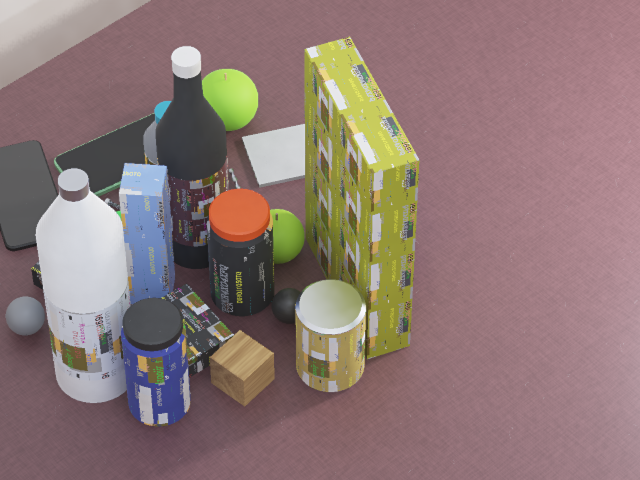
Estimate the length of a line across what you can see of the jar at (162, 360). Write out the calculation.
Real span ~ 6.5 cm
Endpoints: (124, 364), (187, 359)
Span in pixels = sqrt((187 - 124)**2 + (364 - 359)**2) = 63 px
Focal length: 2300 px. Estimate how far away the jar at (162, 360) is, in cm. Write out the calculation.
Distance from the camera = focal length * real span / span in pixels = 2300 * 6.5 / 63 = 237.3 cm
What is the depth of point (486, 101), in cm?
275.7
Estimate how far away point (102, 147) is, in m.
2.696
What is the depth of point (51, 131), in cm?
272.4
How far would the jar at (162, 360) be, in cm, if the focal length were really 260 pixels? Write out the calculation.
Distance from the camera = focal length * real span / span in pixels = 260 * 6.5 / 63 = 26.8 cm
